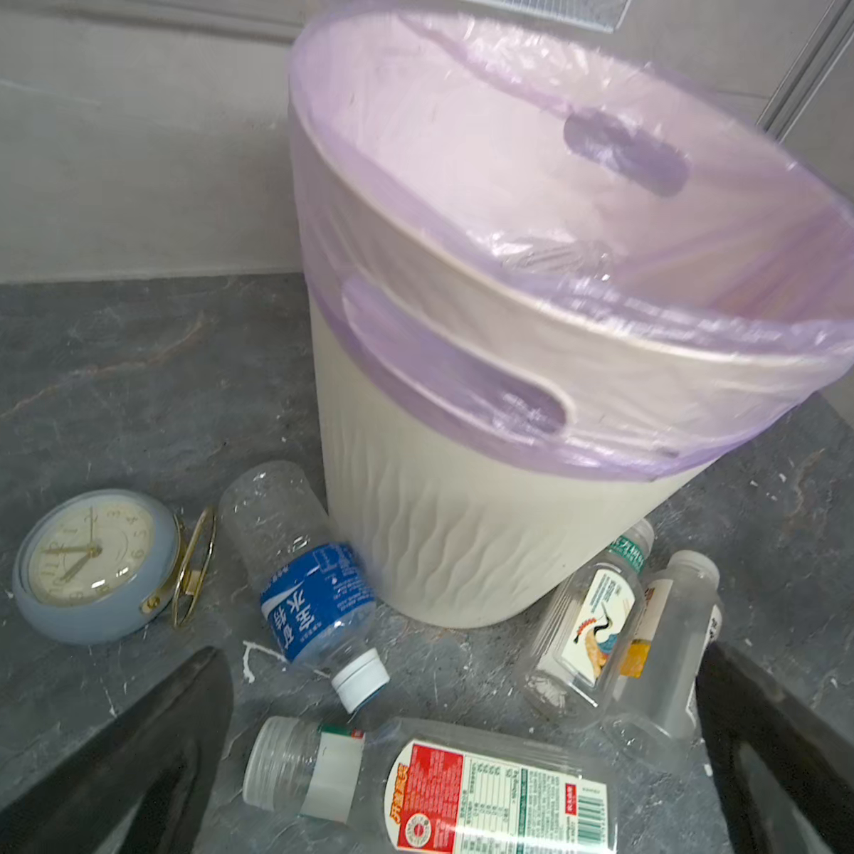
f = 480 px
If the gripper's lateral error is its position minus the clock's, with rightward positive in the camera view, is that error positive or negative?
Answer: Positive
In a vertically flipped version of this photo, is the clock on the left or right?
Answer: Left
If this image is rotated 90 degrees counterclockwise, would the white cap at (x=364, y=677) end up above or below the gripper?
Answer: Below
